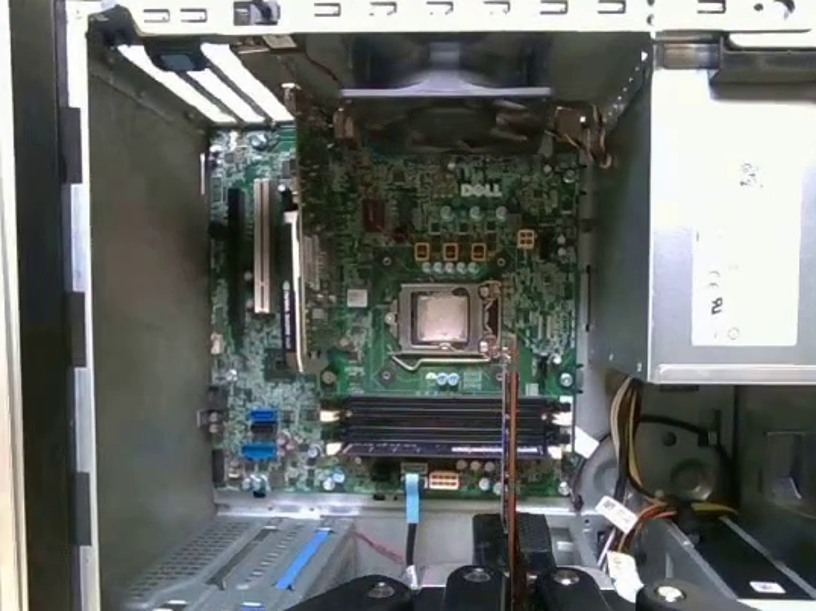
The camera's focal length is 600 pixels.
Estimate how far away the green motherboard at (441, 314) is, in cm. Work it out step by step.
Real size ≈ 24.1 cm
Opposite edges: (213, 308), (575, 318)
Size in pixels = sqrt((575 - 213)^2 + (318 - 308)^2) = 362 px
Depth = focal length * real size / size in pixels = 600 * 24.1 / 362 = 39.9 cm
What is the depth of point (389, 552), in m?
0.420
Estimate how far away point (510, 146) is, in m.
0.323
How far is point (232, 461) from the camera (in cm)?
39.9
